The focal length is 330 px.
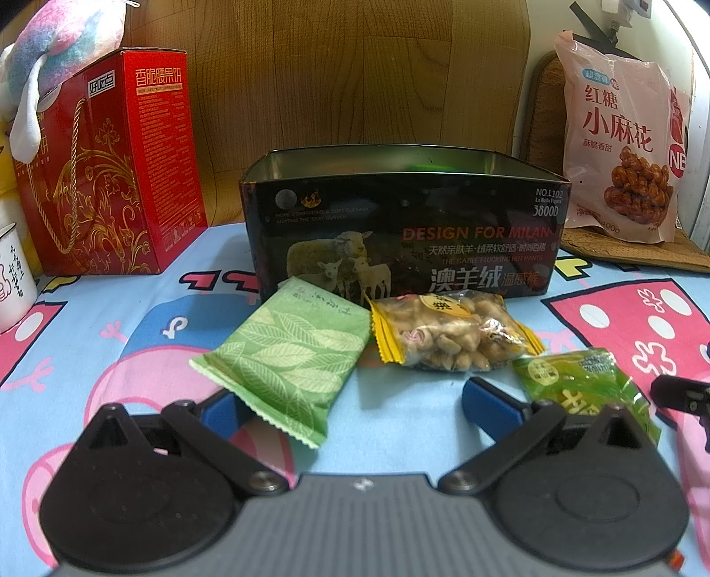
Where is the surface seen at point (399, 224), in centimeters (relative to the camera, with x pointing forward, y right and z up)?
(17.8, 2.0, 4.4)

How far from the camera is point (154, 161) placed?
0.728ft

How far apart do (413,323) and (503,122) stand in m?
0.323

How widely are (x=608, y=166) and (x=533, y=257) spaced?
21.5cm

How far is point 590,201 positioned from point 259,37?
1.350ft

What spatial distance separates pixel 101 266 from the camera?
0.833ft

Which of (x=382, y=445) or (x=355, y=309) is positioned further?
(x=355, y=309)

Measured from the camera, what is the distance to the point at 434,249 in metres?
0.190

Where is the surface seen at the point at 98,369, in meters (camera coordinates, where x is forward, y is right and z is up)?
(0.159, -0.171, -0.042)

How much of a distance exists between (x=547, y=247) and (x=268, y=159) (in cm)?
22.2

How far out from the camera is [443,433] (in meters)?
0.138

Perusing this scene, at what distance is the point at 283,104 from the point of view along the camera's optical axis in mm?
302

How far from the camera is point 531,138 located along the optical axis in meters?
0.338

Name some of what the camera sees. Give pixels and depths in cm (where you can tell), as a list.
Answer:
- plush toy (53,53)
- red gift box (107,169): 19.7 cm
- white mug (13,284)
- green snack bag (577,386): 14.4 cm
- pale green leaf-print packet (289,360): 14.2 cm
- open black tin box (400,231): 18.1 cm

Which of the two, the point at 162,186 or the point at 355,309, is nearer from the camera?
the point at 355,309

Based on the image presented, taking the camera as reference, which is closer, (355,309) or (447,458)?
(447,458)

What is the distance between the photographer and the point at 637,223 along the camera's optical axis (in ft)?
0.950

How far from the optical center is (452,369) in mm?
161
